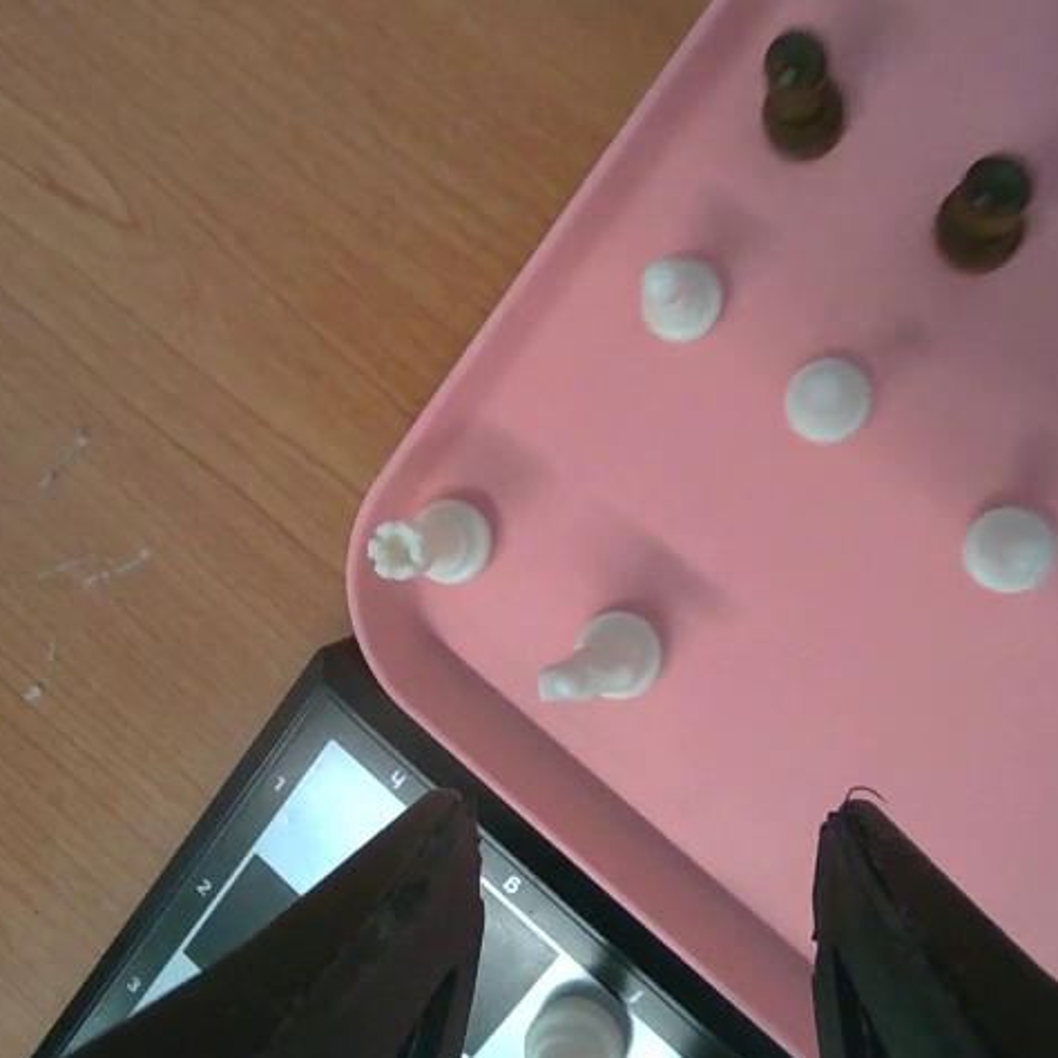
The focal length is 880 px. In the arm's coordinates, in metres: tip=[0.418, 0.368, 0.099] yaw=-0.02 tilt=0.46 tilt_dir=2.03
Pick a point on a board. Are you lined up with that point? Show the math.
Board: at (268, 873)
Where the gripper would land: (749, 686)
Gap right in the image ~ -0.101 m
Gap up in the image ~ -0.044 m
Image right, in the arm's axes = (cos(yaw), sin(yaw)) = (cos(-0.02), sin(-0.02)) = (1.000, -0.020)
Image up, in the arm's axes = (-sin(yaw), cos(yaw)) = (0.020, 1.000)
Move = gap right * image right + gap up * image up = -0.101 * (1.000, -0.020) + (-0.044) * (0.020, 1.000) = (-0.102, -0.042) m
Target = tip + move = (0.418, 0.368) + (-0.102, -0.042) = (0.316, 0.326) m
Distance to move = sqrt((-0.102)**2 + (-0.042)**2) = 0.110 m
Lined up (within 0.02 m)? 0.110 >= 0.02, so no
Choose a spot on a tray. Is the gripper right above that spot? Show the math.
Tray: at (869, 739)
Where the gripper would land: (749, 686)
Gap right in the image ~ 0.024 m
Gap up in the image ~ -0.010 m
Image right, in the arm's axes = (cos(yaw), sin(yaw)) = (cos(-0.02), sin(-0.02)) = (1.000, -0.020)
Image up, in the arm's axes = (-sin(yaw), cos(yaw)) = (0.020, 1.000)
Move = gap right * image right + gap up * image up = 0.024 * (1.000, -0.020) + (-0.010) * (0.020, 1.000) = (0.024, -0.010) m
Target = tip + move = (0.418, 0.368) + (0.024, -0.010) = (0.442, 0.358) m
Distance to move = sqrt(0.024**2 + (-0.010)**2) = 0.026 m
Lined up (within 0.02 m)? 0.026 >= 0.02, so no
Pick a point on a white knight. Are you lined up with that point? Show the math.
White knight: at (606, 657)
Where the gripper would land: (749, 686)
Gap right in the image ~ -0.025 m
Gap up in the image ~ 0.006 m
Image right, in the arm's axes = (cos(yaw), sin(yaw)) = (cos(-0.02), sin(-0.02)) = (1.000, -0.020)
Image up, in the arm's axes = (-sin(yaw), cos(yaw)) = (0.020, 1.000)
Move = gap right * image right + gap up * image up = -0.025 * (1.000, -0.020) + 0.006 * (0.020, 1.000) = (-0.025, 0.007) m
Target = tip + move = (0.418, 0.368) + (-0.025, 0.007) = (0.393, 0.375) m
Distance to move = sqrt((-0.025)**2 + 0.007**2) = 0.026 m
Lined up (within 0.02 m)? 0.026 >= 0.02, so no
